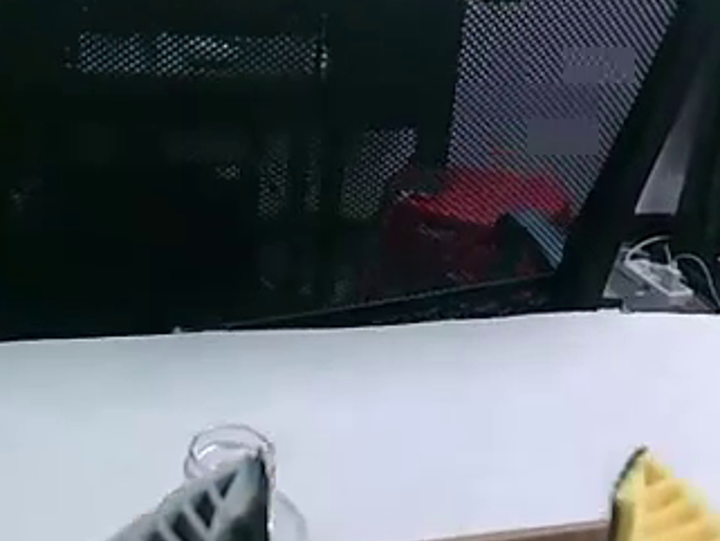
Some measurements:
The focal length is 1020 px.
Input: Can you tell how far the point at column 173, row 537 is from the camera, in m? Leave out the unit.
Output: 0.105
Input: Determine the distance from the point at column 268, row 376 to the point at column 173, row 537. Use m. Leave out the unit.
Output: 0.267
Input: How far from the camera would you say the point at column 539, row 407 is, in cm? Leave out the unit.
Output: 37.4
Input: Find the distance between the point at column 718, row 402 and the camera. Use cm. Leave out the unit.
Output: 38.7
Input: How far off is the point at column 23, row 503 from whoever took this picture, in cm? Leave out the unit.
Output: 29.8
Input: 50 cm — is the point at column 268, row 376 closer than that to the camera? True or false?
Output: True.
